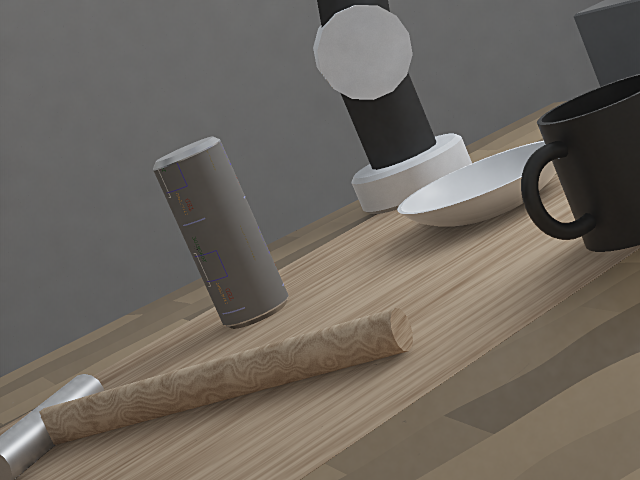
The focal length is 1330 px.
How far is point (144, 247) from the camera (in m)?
4.459
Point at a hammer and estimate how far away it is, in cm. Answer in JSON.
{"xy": [198, 385], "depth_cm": 78.8}
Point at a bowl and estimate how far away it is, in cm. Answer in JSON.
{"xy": [474, 185], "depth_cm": 105.0}
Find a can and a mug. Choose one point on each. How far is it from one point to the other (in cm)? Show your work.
Can: pixel (221, 233), depth: about 94.5 cm
Mug: pixel (592, 167), depth: about 74.7 cm
Difference in the image plane: about 22.6 cm
Depth difference = 94.5 - 74.7 = 19.8 cm
Distance = sqrt(difference in the image plane^2 + depth difference^2) = sqrt(22.6^2 + 19.8^2) = 30.0 cm
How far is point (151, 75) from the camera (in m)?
4.332
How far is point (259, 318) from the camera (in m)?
0.959
